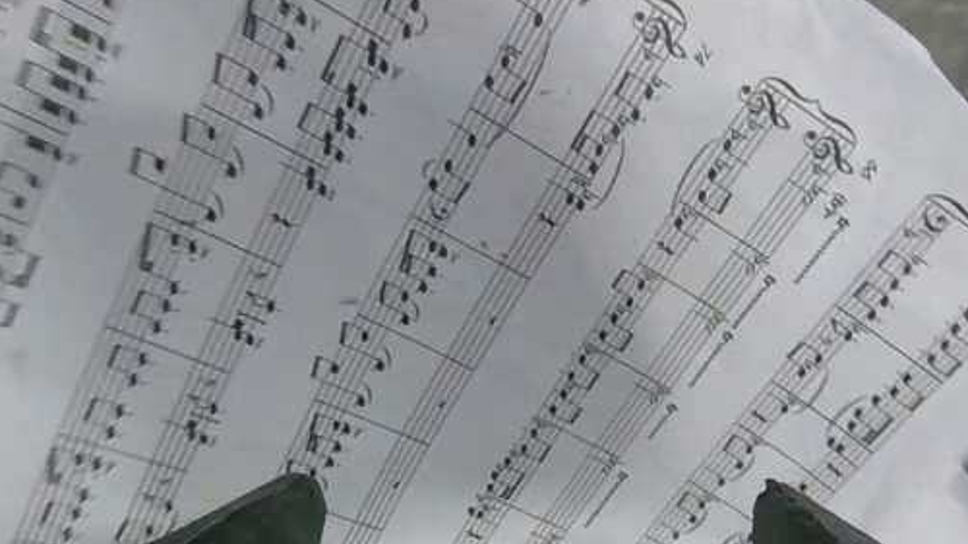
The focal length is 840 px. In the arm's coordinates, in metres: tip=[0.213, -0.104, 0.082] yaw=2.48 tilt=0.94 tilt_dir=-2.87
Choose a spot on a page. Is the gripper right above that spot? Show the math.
Page: pixel (517, 225)
Where the gripper would land: (407, 441)
Error right in the picture ≈ 0.014 m
Error up in the picture ≈ 0.047 m
Picture right, in the arm's axes = (cos(yaw), sin(yaw)) = (cos(2.48), sin(2.48)) = (-0.789, 0.614)
Picture up, in the arm's axes = (-sin(yaw), cos(yaw)) = (-0.614, -0.789)
Move = error right · picture right + error up · picture up = 0.014 · (-0.789, 0.614) + 0.047 · (-0.614, -0.789) = (-0.040, -0.028) m
Goal = tip + move = (0.213, -0.104) + (-0.040, -0.028) = (0.173, -0.132) m
Distance to move = √((-0.040)² + (-0.028)²) = 0.049 m
Lined up (within 0.02 m)? 0.049 ≥ 0.02, so no
